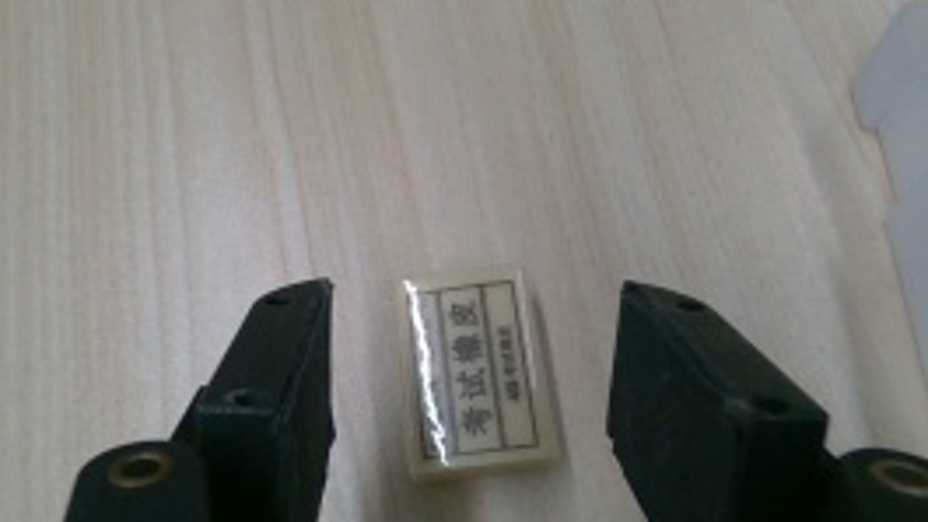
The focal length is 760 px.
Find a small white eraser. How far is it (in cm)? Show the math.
Location: (478, 418)
Endpoints: (461, 277), (485, 472)
Apparent span = sqrt((485 - 461)^2 + (472 - 277)^2) = 196 px
Actual span: about 3.1 cm
Depth = focal length * actual span / apparent span = 760 * 3.1 / 196 = 12.0 cm
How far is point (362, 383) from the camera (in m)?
0.134
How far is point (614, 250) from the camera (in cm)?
13.9
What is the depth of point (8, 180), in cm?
15.8
